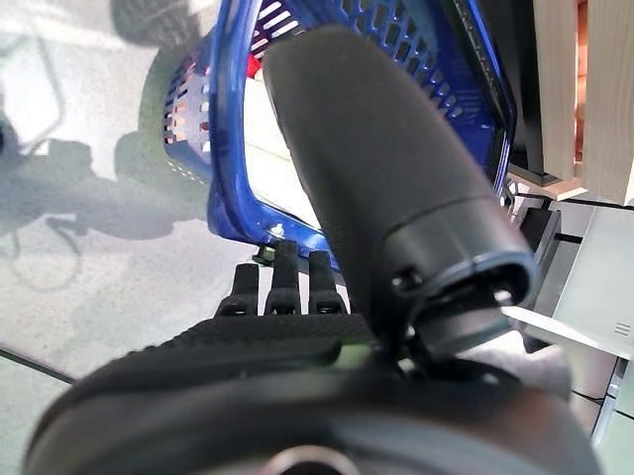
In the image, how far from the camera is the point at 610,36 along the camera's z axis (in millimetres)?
288

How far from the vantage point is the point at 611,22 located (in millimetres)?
279

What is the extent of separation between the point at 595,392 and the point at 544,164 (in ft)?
4.86

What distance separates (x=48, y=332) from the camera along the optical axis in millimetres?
406

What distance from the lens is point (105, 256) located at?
430 millimetres

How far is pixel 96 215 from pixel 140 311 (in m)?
0.16

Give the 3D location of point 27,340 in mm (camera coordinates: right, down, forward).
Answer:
(-376, 144, 392)

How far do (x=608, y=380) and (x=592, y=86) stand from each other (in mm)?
1625

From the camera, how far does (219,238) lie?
53.8 centimetres

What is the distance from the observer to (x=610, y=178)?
39.9 centimetres

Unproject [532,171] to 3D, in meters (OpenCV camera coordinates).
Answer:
(0.380, -0.104, 0.520)

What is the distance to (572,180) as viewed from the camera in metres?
0.46

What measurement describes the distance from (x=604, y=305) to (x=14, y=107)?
195.9 cm

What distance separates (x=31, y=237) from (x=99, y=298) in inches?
4.62

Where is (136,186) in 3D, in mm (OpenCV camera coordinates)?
(-255, -66, 435)

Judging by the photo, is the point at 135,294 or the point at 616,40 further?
the point at 135,294

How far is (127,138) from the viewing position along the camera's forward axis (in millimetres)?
415

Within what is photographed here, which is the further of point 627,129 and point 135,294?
point 135,294

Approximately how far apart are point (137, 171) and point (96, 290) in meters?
0.18

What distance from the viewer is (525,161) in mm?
519

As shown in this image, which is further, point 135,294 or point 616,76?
point 135,294
